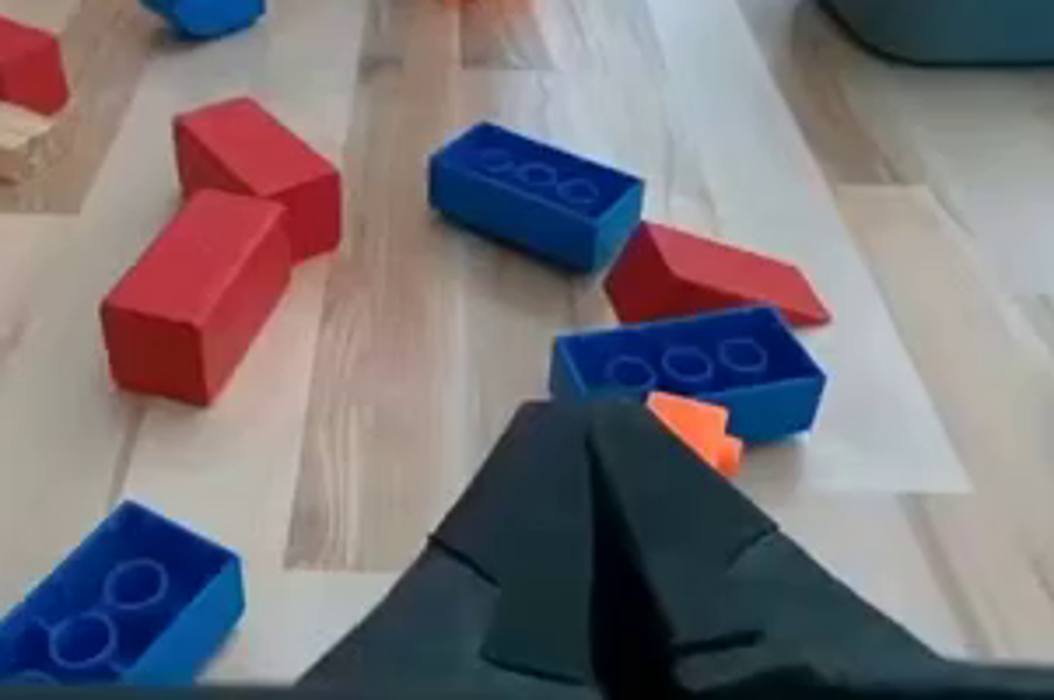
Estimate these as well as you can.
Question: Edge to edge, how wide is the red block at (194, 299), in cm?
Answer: 4.0 centimeters

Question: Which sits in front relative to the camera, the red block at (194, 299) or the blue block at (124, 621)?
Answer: the blue block

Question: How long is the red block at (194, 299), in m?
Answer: 0.065 meters

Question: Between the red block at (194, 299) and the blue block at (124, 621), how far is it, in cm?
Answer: 9.5 centimeters

